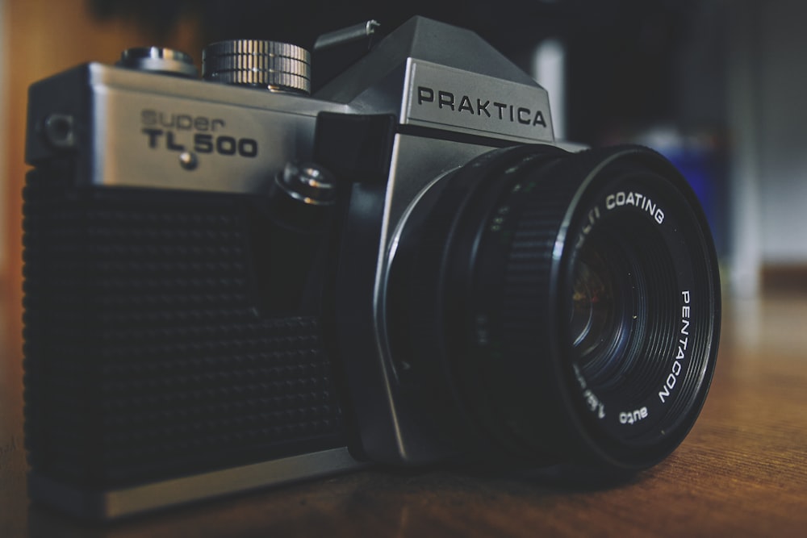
[INFO] the knurled metal dial at (258, 64) len: 0.02 metres.
